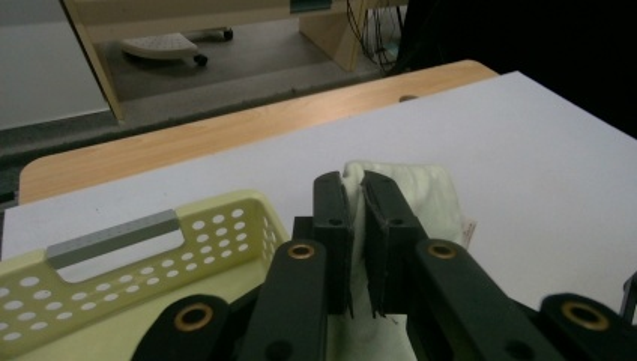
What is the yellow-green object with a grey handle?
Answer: A plastic basket
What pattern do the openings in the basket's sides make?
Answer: They form rows of small round holes.
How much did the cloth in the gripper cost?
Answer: Can't tell from the photo
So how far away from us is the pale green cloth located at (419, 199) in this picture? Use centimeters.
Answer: 12
